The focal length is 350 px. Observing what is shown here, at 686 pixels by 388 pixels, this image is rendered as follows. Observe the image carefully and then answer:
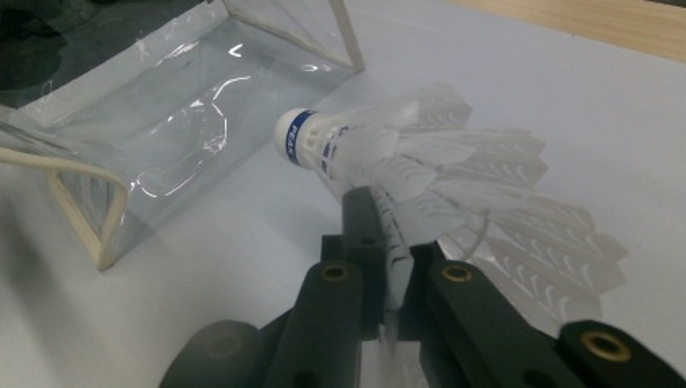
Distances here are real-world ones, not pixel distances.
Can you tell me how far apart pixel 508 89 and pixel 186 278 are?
0.832ft

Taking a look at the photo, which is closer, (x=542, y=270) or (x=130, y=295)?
(x=542, y=270)

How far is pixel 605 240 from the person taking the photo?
17.9cm

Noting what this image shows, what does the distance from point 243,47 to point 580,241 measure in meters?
0.33

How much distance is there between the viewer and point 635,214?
18.5cm

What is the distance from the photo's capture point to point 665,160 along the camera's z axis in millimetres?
198

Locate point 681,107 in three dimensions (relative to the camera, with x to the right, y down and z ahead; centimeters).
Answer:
(21.0, -5.3, 21.6)

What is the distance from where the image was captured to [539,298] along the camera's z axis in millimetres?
167

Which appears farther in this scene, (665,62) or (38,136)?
(38,136)

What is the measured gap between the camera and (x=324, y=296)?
63mm

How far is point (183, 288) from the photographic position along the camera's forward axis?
0.698 ft

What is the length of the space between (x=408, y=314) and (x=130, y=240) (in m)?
0.23

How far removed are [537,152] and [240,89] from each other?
0.24 meters

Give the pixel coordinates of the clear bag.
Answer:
[162,122]

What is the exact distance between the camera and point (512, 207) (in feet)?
0.62

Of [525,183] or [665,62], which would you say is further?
[665,62]

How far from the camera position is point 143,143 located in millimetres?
300

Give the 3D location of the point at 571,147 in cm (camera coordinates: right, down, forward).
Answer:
(14.1, -2.8, 21.5)
